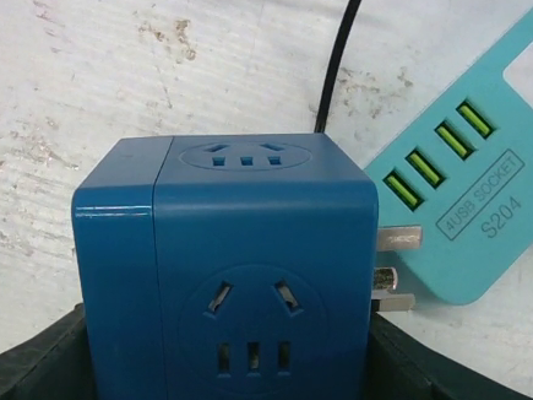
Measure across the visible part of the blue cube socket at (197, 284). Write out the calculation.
Physical span: about 5.7 cm
Endpoints: (82, 286), (371, 281)
Span in pixels = sqrt((371 - 82)^2 + (286 - 281)^2) = 289 px
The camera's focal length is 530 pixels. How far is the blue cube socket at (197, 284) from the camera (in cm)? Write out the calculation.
Distance = focal length * physical span / span in pixels = 530 * 5.7 / 289 = 10.5 cm
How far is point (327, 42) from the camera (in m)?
0.19
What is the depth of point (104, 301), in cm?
10.5
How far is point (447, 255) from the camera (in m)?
0.15
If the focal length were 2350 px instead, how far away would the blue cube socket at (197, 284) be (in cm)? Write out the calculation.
Distance = focal length * physical span / span in pixels = 2350 * 5.7 / 289 = 46.3 cm
